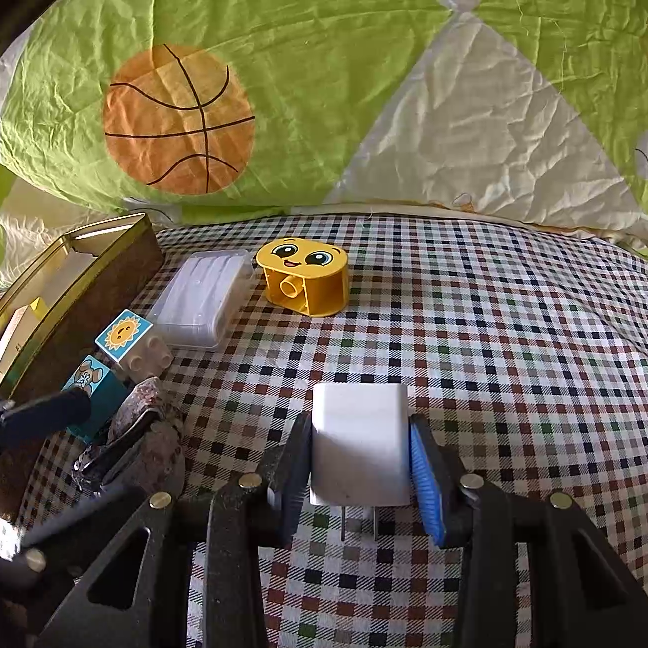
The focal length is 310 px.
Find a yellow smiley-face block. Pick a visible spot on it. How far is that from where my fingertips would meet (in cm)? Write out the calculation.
Where the fingertips would meet: at (360, 427), depth ≈ 12.9 cm
Yellow smiley-face block: at (305, 282), depth ≈ 16.9 cm
Forward = object depth - fingertip depth = 16.9 - 12.9 = 4.0 cm
Right of the fingertips ≈ -3.1 cm
Down from the fingertips ≈ -7.1 cm
Total distance = sqrt(forward^2 + right^2 + down^2) = sqrt(4.0^2 + (-3.1)^2 + (-7.1)^2) = 8.7 cm
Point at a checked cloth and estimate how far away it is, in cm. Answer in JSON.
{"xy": [529, 374], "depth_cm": 15.5}
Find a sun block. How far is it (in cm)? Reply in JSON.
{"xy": [128, 339], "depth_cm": 13.6}
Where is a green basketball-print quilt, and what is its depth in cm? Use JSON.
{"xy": [355, 100], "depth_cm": 17.9}
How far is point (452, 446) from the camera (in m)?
0.129
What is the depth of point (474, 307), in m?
0.192
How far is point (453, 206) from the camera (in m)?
0.260
